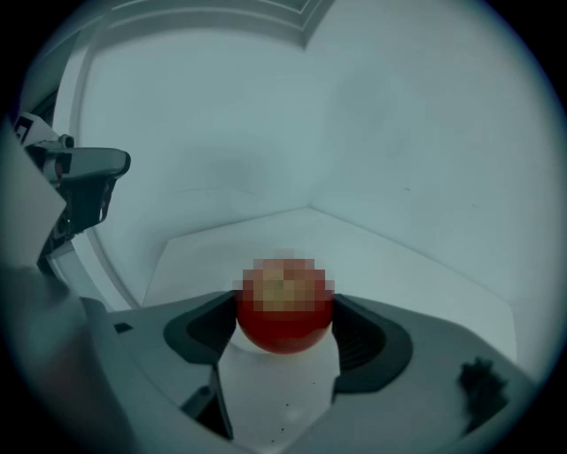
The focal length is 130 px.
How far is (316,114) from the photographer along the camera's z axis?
46.6 centimetres

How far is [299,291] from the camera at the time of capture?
7.3cm

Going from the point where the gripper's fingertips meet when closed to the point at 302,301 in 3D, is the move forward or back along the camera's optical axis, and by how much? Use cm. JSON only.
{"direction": "back", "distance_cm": 3.6}

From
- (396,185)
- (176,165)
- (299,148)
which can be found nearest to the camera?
(396,185)

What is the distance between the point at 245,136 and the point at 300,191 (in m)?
0.34

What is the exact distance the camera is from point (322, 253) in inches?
12.31

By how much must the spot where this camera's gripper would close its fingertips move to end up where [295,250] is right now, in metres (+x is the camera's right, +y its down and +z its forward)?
(0.034, 0.007, 0.221)

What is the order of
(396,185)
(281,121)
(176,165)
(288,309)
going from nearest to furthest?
(288,309), (396,185), (176,165), (281,121)

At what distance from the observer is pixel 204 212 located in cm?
45.5

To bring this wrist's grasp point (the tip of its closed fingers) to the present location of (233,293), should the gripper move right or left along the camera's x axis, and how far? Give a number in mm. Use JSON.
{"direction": "left", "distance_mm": 27}

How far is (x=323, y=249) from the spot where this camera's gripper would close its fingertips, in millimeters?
242

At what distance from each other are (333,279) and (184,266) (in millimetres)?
337

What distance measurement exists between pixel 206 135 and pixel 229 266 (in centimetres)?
43.3

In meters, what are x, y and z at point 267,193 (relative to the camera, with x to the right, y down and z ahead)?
(-0.074, -0.137, 0.551)

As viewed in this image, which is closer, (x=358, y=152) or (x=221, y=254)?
(x=221, y=254)

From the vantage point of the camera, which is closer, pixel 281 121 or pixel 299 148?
pixel 281 121

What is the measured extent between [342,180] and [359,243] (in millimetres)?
250

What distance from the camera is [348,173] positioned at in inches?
16.91

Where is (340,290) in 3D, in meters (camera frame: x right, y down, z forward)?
(0.098, 0.112, 0.211)

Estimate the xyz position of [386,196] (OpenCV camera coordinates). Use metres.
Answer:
(0.299, -0.087, 0.332)

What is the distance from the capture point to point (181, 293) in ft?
0.67

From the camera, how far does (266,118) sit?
434mm

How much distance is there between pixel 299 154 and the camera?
55.3 cm

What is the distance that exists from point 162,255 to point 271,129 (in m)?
0.58

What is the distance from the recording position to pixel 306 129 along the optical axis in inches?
20.66

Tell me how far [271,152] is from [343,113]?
30.8 centimetres

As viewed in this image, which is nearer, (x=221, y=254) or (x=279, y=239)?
(x=221, y=254)
